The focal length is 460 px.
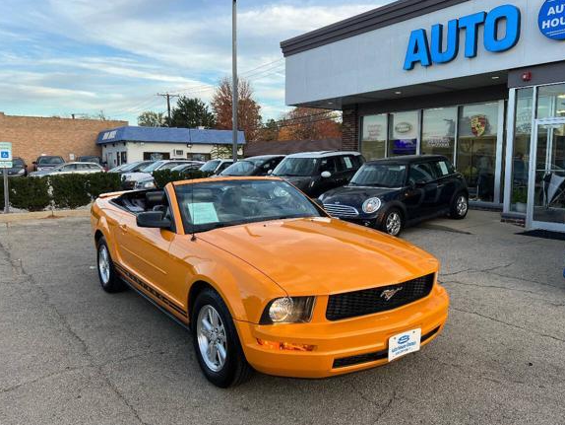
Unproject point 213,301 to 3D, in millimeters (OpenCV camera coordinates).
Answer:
(-488, 622, 3237)

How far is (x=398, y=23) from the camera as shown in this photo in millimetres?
13000

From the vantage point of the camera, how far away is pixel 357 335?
2.84m

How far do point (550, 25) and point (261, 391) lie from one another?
9.84 metres

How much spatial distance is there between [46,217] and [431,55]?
1165 centimetres

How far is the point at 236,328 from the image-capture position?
118 inches

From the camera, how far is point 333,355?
9.12 ft

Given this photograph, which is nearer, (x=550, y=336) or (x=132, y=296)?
(x=550, y=336)

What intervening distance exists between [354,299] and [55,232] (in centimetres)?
964

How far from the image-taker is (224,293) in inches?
122

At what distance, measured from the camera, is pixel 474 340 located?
414 centimetres

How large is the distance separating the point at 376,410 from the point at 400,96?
13.3m

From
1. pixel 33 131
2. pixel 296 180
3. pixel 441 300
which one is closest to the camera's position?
pixel 441 300

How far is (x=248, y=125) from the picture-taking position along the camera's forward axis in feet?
186

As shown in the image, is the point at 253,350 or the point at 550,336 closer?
the point at 253,350

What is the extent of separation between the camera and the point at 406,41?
12.8 metres

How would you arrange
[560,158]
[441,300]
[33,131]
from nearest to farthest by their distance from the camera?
[441,300] < [560,158] < [33,131]

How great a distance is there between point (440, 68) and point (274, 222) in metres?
9.63

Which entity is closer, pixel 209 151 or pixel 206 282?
pixel 206 282

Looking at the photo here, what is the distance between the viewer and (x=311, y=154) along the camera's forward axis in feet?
41.4

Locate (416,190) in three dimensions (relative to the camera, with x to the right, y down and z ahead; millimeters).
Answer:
(2758, -446, 9433)

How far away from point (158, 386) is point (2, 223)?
1092cm

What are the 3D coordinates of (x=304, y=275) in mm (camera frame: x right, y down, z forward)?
(144, 409, 2996)
